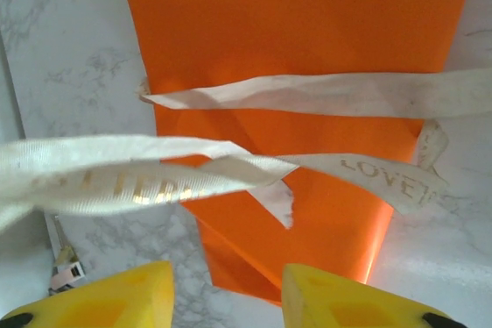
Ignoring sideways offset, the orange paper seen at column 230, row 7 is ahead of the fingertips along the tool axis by 7.6in.
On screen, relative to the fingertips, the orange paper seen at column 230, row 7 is higher.
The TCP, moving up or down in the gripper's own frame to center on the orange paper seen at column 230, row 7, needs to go 2.4in up.
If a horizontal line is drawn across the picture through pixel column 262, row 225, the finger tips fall below it.
